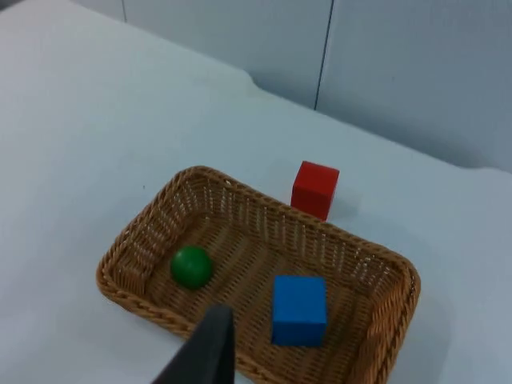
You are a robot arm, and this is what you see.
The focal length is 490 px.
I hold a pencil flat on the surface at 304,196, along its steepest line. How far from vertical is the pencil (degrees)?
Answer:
2°
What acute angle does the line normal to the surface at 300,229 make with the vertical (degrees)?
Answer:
73°
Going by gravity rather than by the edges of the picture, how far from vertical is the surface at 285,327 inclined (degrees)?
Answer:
0°
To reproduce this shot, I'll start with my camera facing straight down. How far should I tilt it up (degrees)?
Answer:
42°
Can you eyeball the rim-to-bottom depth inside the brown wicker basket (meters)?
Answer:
0.06 m
